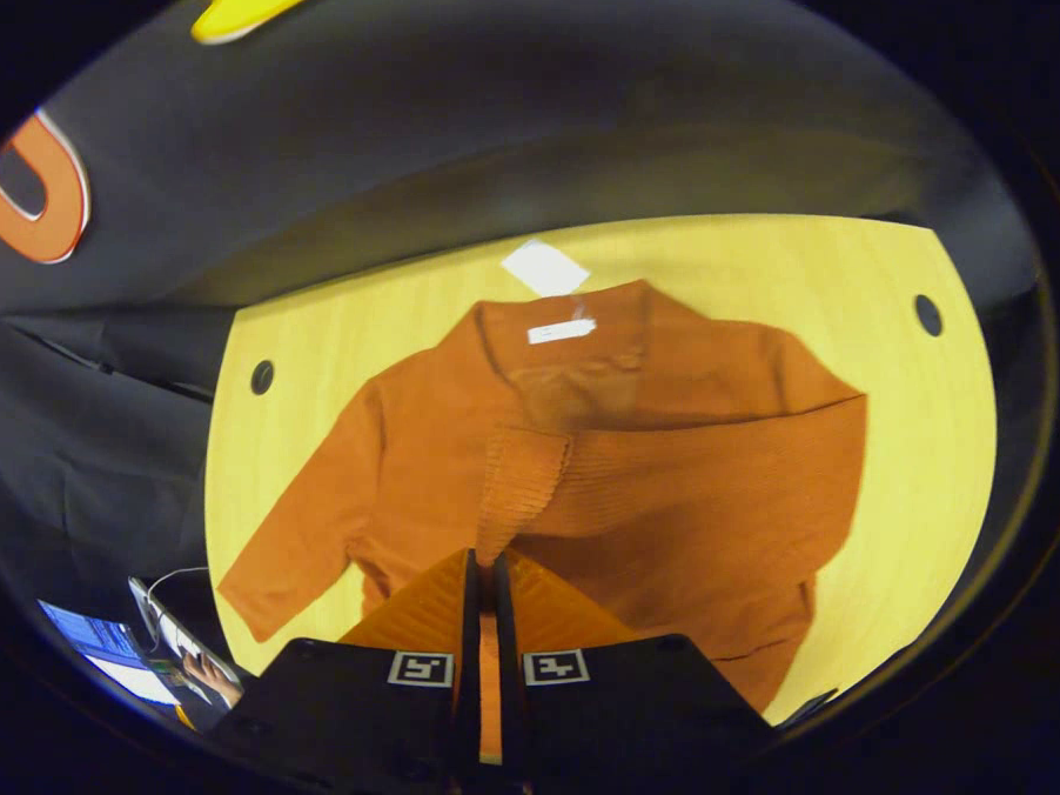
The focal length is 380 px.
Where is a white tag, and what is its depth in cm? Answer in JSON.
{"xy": [571, 328], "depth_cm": 33.8}
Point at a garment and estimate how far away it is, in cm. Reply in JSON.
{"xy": [639, 449], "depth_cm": 25.2}
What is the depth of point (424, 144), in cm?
21.5
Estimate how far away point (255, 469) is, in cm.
44.0
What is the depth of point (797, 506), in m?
0.200
